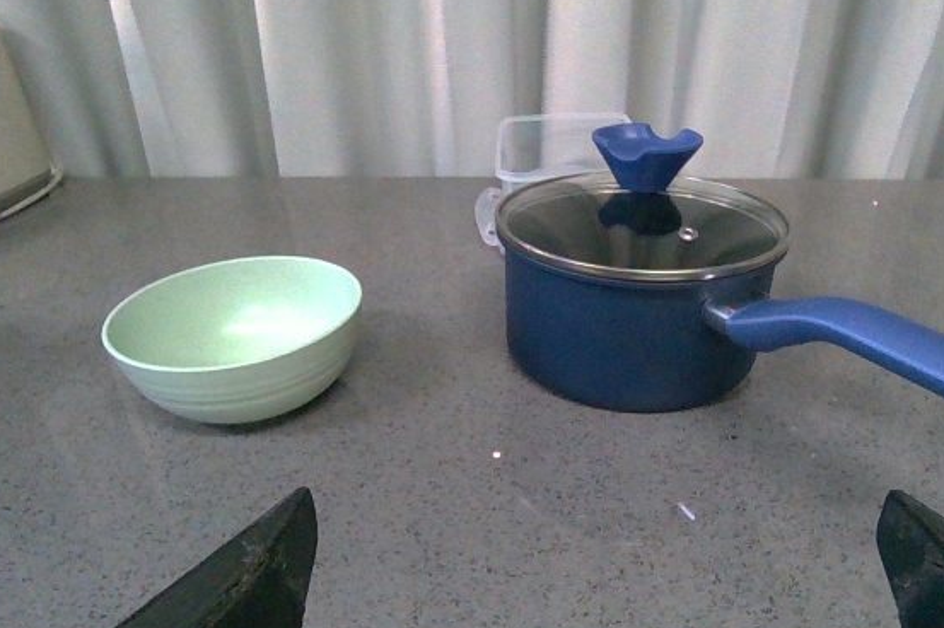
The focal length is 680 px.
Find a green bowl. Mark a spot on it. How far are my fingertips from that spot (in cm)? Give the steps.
Where the fingertips would meet: pixel (581, 507), depth ≈ 10.0 cm
Green bowl: pixel (226, 342), depth ≈ 42.9 cm
Ahead = object depth − fingertip depth = 42.9 − 10.0 = 32.9 cm
Right of the fingertips ≈ -19.9 cm
Down from the fingertips ≈ -3.0 cm
Total distance = √(ahead² + right² + down²) = √(32.9² + (-19.9)² + (-3.0)²) = 38.6 cm
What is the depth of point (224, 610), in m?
0.074
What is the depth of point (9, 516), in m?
0.318
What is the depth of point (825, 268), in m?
0.565
